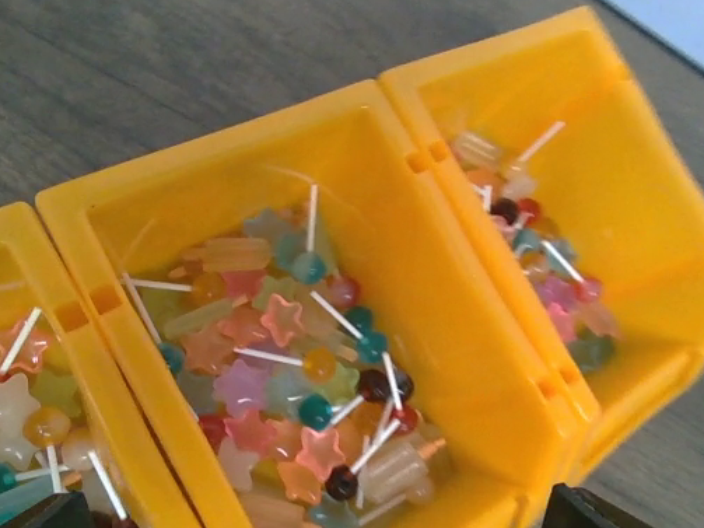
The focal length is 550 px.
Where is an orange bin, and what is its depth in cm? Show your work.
Location: (616, 188)
Edge pixels: (500, 35), (671, 399)
Size in pixels = √((671 - 500)² + (399 - 35)²) = 402 px
Real size ≈ 18.2 cm
Depth = focal length × real size / size in pixels = 550 × 18.2 / 402 = 24.9 cm
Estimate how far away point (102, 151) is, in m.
0.23
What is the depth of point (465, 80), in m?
0.21
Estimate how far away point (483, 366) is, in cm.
19.6
